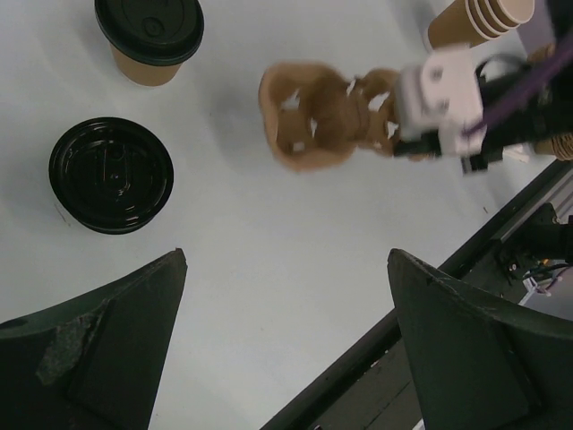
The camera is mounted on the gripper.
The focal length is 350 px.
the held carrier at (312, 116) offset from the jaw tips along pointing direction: 23.8 cm.
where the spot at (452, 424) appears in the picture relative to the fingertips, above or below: Below.
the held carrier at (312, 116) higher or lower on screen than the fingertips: Higher.
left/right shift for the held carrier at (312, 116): 2.8 cm to the right.
